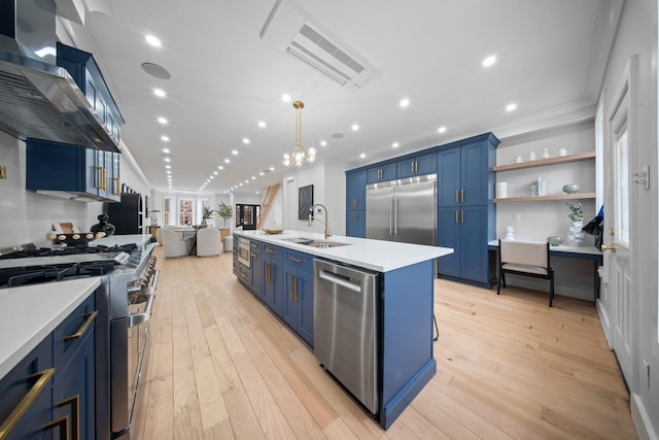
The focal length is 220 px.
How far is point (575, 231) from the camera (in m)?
2.986
